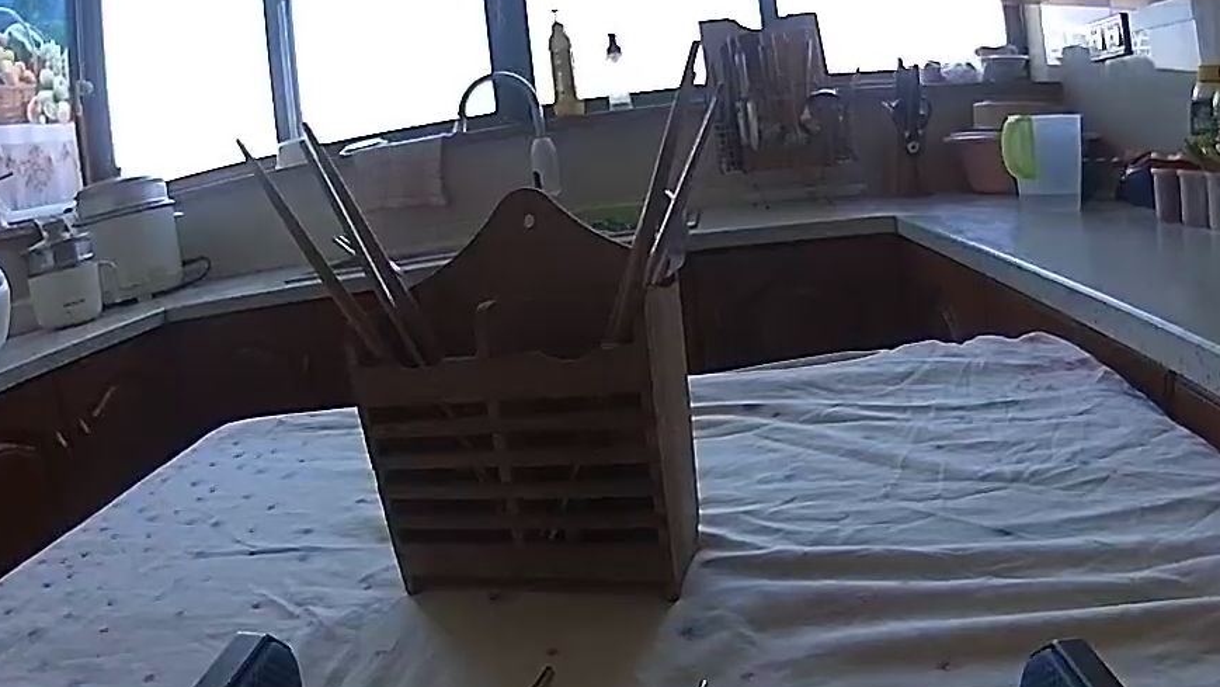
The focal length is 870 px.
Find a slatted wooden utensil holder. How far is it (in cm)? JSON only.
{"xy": [538, 455], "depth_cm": 37.7}
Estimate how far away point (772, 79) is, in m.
1.703
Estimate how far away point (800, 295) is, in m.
1.459
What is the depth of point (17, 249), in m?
1.619
